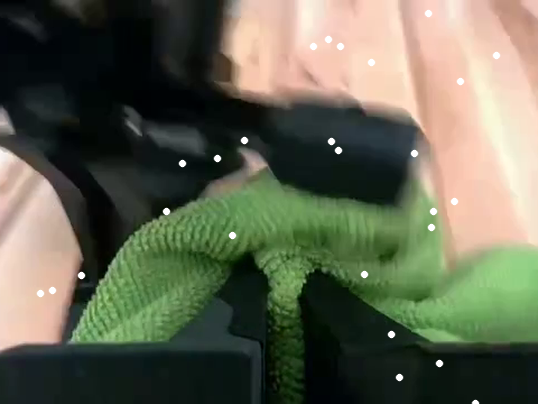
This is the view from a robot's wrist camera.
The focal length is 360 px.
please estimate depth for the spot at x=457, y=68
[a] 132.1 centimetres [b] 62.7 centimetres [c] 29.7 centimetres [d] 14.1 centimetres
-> c
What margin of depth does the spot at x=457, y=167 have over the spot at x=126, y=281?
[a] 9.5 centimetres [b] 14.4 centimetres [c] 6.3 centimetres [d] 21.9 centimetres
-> b
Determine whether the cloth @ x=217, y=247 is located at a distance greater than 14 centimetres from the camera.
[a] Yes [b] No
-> b
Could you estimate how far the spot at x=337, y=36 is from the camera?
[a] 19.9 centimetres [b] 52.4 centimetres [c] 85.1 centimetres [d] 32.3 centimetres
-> d
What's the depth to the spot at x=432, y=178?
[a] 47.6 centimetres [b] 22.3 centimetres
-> b
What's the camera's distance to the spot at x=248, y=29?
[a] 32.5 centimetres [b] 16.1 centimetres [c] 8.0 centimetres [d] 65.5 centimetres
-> a
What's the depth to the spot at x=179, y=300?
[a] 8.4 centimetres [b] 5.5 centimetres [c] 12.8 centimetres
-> a
